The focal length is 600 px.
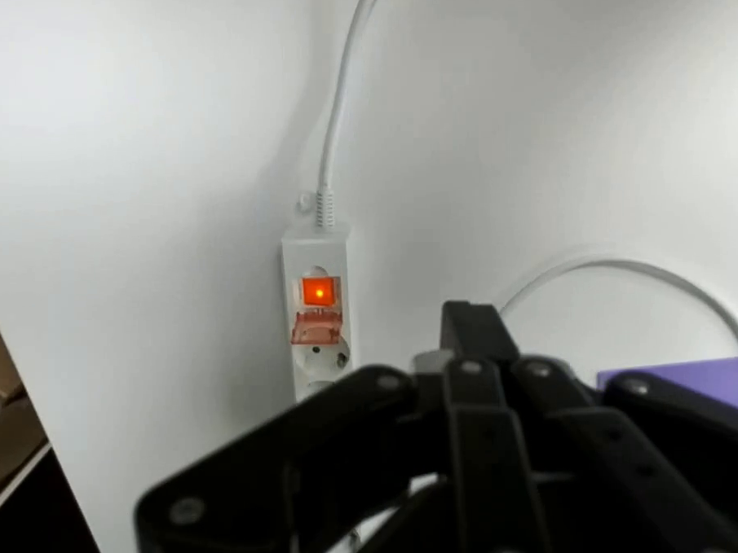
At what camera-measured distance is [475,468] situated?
8.8 centimetres

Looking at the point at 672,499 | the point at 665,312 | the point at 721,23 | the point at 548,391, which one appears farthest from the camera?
the point at 665,312

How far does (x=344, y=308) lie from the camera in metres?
0.411

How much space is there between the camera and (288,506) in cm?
8.8

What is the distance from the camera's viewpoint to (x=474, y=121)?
406mm

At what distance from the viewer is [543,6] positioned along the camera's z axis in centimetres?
38.2

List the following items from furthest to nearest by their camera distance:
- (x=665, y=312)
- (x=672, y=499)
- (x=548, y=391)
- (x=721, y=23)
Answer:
(x=665, y=312)
(x=721, y=23)
(x=548, y=391)
(x=672, y=499)

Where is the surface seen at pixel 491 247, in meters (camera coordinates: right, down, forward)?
(0.089, -0.021, 0.436)

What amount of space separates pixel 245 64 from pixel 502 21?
6.70 inches

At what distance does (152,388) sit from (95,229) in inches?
5.42

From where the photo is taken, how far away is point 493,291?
0.447 meters

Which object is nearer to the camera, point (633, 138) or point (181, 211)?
point (633, 138)

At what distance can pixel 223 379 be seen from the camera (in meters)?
0.484

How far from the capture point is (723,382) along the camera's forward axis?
47.0cm

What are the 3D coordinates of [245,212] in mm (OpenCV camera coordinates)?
(-90, -46, 434)

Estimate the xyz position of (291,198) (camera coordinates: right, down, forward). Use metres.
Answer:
(-0.056, -0.056, 0.429)

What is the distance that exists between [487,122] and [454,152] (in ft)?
0.096

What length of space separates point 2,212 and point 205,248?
0.507 feet

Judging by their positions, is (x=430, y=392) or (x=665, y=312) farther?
(x=665, y=312)

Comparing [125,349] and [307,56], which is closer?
[307,56]

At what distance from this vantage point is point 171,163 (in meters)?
0.424

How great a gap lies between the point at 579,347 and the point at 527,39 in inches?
9.00

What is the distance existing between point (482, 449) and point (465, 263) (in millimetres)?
353
